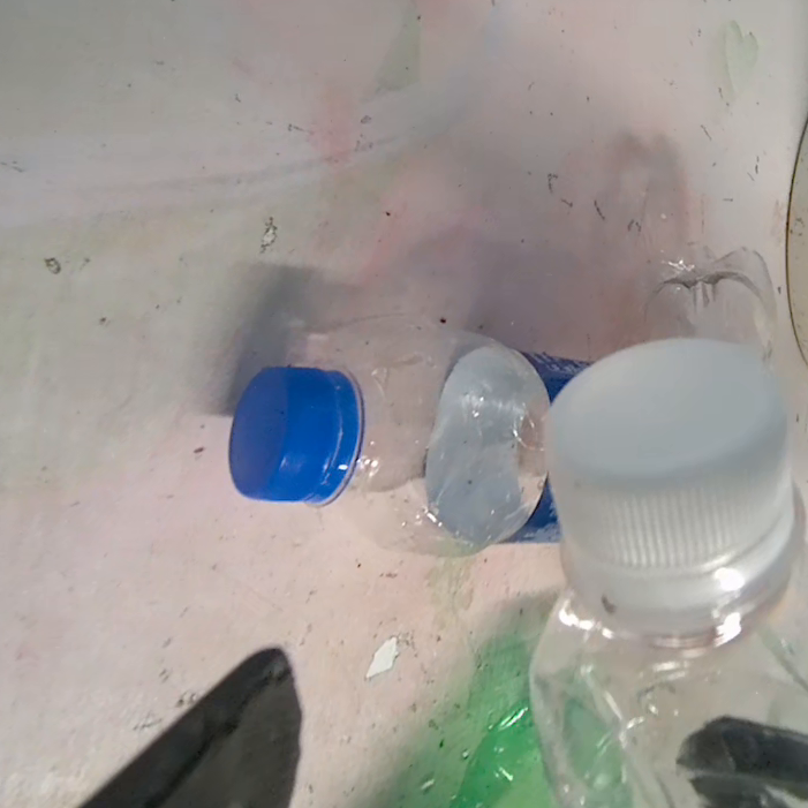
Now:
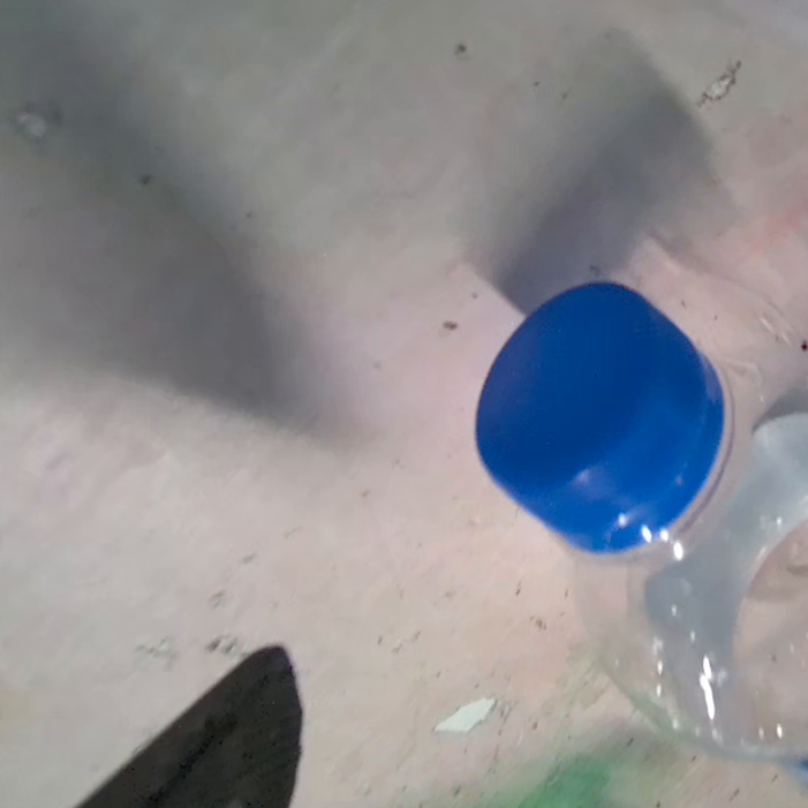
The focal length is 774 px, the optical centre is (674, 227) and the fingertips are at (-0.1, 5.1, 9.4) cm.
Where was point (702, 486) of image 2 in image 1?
[364, 429]
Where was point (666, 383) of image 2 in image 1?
[306, 395]
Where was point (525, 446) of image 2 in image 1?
[255, 471]
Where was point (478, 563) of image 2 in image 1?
[318, 563]
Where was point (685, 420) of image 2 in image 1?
[327, 405]
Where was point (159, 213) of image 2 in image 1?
out of view
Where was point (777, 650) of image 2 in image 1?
[470, 477]
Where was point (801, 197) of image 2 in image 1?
[371, 251]
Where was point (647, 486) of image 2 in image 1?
[327, 446]
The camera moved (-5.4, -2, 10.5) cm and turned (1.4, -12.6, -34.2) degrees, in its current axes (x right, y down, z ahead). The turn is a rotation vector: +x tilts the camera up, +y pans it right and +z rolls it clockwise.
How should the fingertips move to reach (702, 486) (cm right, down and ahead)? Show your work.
In image 1: (364, 429)
Lens distortion: small, but non-square pixels can throw off triangulation
Estimated depth ≈ 10.1 cm
Right of the camera ≈ 0.4 cm
Down from the camera ≈ 3.1 cm
Offset = (right, down, depth) − fingertips = (0.4, 3.1, 10.1) − (-0.1, 5.1, 9.4) = (0.5, -2.0, 0.7) cm
If I closed now, would that point be between the fingertips? maybe
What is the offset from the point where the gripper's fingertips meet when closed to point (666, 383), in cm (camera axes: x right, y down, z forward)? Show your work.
In image 1: (306, 395)
Lens distortion: small, but non-square pixels can throw off triangulation
Estimated depth ≈ 9.6 cm
Right of the camera = (x − centre x) × depth ÷ focal length = (666 − 674) × 9.6 ÷ 774 = -0.1 cm
Down from the camera = (y − centre y) × depth ÷ focal length = (383 − 227) × 9.6 ÷ 774 = 1.9 cm
Offset = (right, down, depth) − fingertips = (-0.1, 1.9, 9.6) − (-0.1, 5.1, 9.4) = (0.0, -3.2, 0.2) cm
If I closed now, would that point be between the fingertips? no
